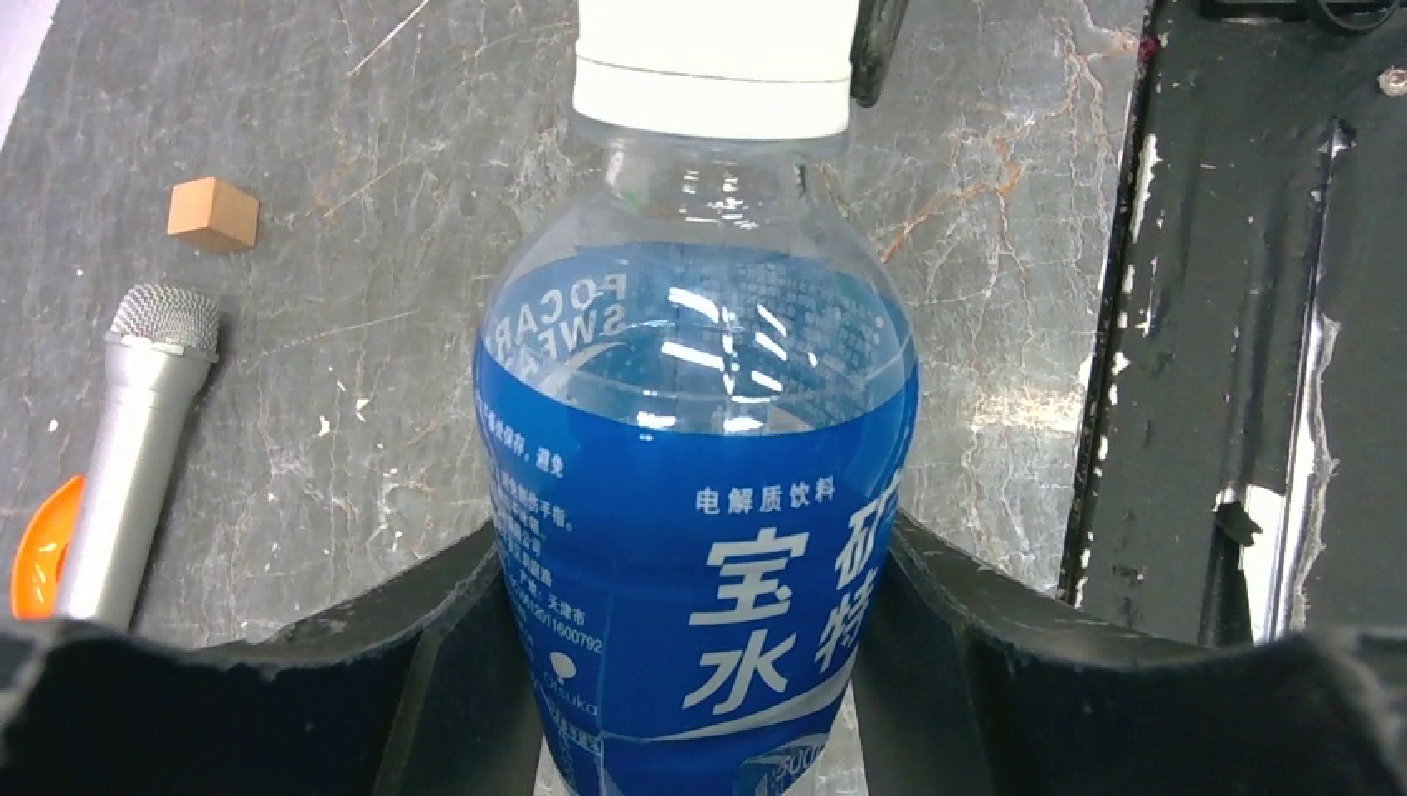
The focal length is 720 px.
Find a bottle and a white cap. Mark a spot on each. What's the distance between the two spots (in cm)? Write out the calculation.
Bottle: pixel (696, 364), depth ~ 7.8 cm
White cap: pixel (696, 67), depth ~ 8.0 cm
Gap in the image plane ~ 3.3 cm
Depth gap = 8.0 - 7.8 = 0.2 cm
Straight-line distance = sqrt(gap in the image plane**2 + depth gap**2) = sqrt(3.3**2 + 0.2**2) = 3.3 cm
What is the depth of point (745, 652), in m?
0.09
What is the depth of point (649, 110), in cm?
8.4
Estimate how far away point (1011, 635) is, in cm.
7.0
